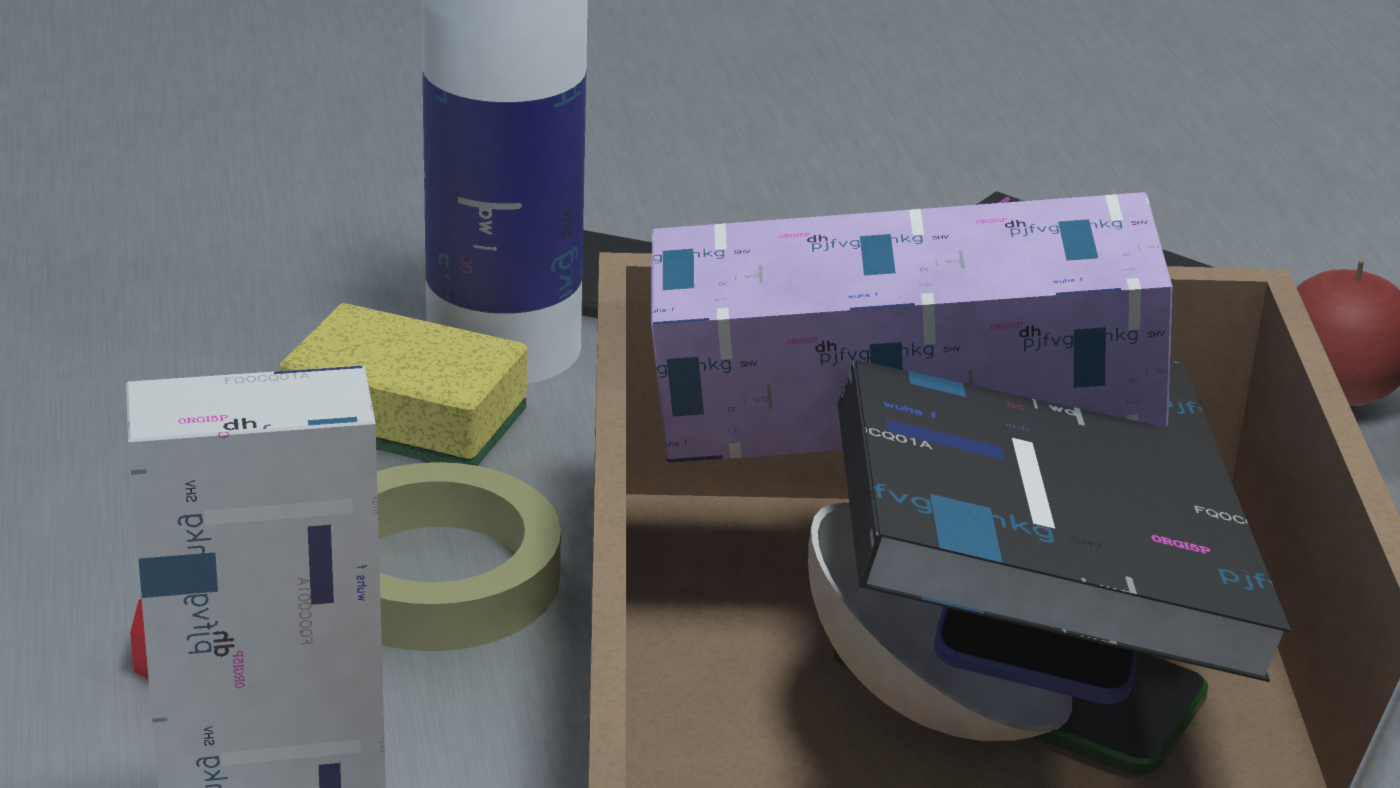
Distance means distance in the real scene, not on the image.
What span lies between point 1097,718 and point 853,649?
0.398ft

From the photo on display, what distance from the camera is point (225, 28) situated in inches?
63.33

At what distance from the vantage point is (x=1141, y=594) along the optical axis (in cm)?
91.0

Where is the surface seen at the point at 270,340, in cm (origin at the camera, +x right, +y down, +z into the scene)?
(-21.2, -2.6, 128.8)

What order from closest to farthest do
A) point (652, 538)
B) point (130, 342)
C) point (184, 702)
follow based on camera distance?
point (184, 702) → point (652, 538) → point (130, 342)

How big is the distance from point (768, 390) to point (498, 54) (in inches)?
9.22

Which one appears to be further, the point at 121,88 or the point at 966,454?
the point at 121,88

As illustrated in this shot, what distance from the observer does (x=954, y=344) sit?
1.022 m

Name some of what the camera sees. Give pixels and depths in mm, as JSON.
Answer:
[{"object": "box", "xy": [909, 307], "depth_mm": 1012}]

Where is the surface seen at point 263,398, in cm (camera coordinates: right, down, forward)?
(-14.8, 0.2, 88.7)

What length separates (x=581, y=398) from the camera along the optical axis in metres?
1.253

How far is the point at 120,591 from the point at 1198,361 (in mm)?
476

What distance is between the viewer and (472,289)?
123.5 centimetres

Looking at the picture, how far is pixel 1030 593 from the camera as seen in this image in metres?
0.911

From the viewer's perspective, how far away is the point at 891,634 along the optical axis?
1049 millimetres

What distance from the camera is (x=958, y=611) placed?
1.002m

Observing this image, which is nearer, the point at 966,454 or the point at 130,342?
the point at 966,454

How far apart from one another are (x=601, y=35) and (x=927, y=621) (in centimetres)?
65.6
